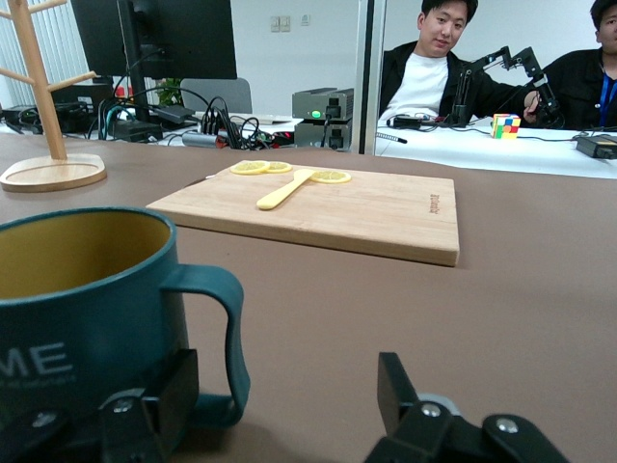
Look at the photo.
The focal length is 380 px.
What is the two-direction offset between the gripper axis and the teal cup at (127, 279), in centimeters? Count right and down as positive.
-4.9, -5.2
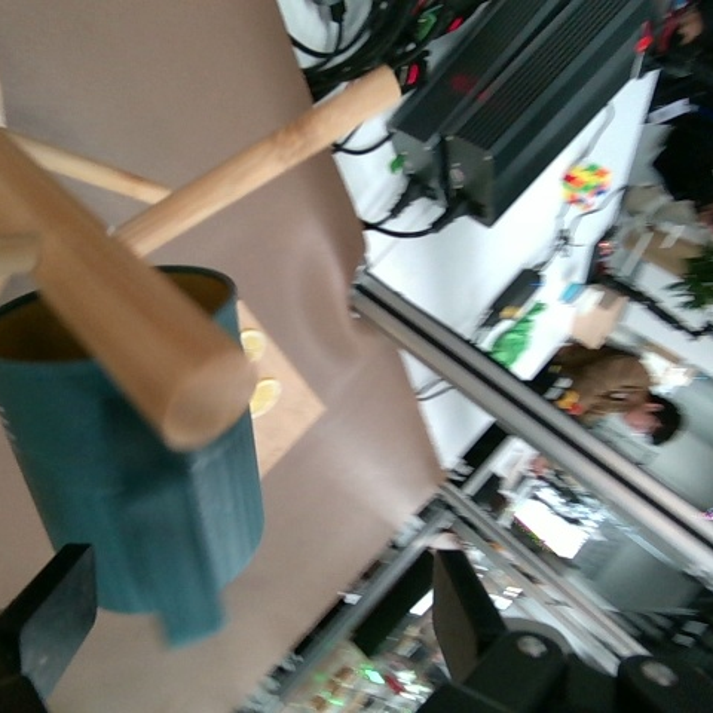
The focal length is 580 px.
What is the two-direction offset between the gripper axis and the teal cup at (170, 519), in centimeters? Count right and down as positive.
-2.6, -2.0
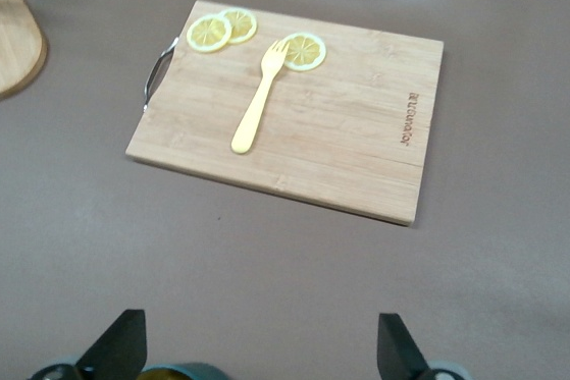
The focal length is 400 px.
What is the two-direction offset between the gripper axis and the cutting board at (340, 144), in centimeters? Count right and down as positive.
6.8, -8.3
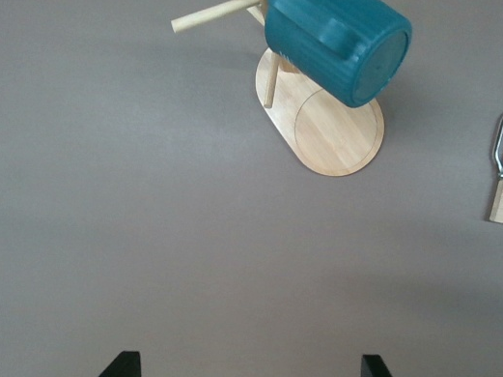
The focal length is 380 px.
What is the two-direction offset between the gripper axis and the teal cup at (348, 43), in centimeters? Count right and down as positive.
6.3, -19.1
